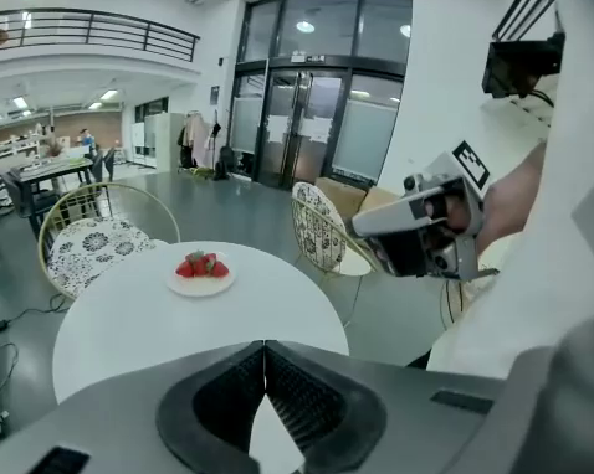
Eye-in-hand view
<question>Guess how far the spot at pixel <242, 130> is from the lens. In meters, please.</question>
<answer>Around 3.86 m.</answer>
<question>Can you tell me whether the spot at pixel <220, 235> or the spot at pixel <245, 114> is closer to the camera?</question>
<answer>The spot at pixel <220, 235>.</answer>
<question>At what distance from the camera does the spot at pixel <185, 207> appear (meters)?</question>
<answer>Estimated at 2.44 m.</answer>
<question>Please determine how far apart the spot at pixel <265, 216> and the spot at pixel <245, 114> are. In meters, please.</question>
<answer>Estimated: 2.69 m.</answer>
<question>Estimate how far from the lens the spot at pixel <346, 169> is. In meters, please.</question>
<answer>Roughly 3.42 m.</answer>
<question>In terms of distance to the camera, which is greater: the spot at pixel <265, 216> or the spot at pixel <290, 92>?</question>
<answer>I think the spot at pixel <290, 92>.</answer>
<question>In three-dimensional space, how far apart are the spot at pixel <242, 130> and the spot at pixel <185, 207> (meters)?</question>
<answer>Straight line: 2.48 m.</answer>
